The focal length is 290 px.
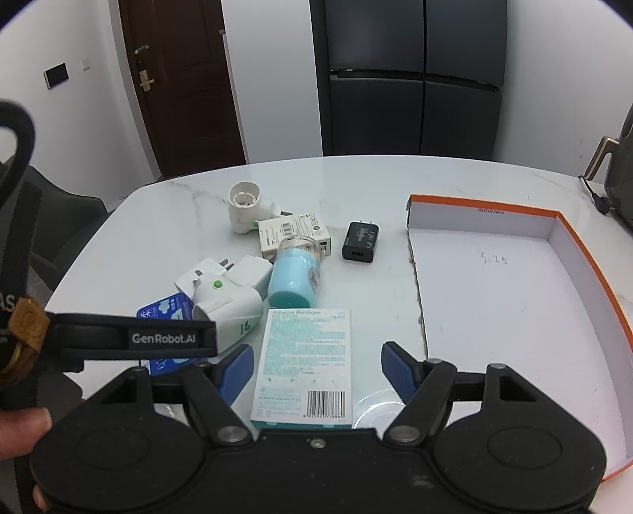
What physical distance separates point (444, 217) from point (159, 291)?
0.356 m

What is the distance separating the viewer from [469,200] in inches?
12.49

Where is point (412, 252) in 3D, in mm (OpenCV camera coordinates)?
(107, -31, 328)

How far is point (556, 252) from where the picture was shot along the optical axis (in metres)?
0.307

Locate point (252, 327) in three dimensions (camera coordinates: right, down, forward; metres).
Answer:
(-0.062, 0.045, 0.271)

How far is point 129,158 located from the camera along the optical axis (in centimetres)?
177.3

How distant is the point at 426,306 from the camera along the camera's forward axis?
0.894 feet

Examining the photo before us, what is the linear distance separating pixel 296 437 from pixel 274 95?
4.138ft

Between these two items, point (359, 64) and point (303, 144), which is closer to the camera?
point (359, 64)

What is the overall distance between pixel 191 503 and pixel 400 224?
372mm

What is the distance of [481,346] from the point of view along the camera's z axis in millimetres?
235

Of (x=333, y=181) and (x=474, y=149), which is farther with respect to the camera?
(x=474, y=149)

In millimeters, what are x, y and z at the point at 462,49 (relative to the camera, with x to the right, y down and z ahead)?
(607, -974, 852)

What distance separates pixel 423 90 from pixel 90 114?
1960 mm

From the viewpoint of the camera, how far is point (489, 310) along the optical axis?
260 millimetres

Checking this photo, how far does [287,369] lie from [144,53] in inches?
94.99

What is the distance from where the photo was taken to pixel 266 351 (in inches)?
8.82

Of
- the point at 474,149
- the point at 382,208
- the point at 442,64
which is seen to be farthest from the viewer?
the point at 474,149

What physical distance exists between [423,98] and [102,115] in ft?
6.513

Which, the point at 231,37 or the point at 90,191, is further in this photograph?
the point at 90,191

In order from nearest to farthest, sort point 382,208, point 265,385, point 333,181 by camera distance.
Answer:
point 265,385 < point 382,208 < point 333,181

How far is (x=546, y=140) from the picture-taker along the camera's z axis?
826 millimetres

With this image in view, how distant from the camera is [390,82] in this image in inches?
39.45
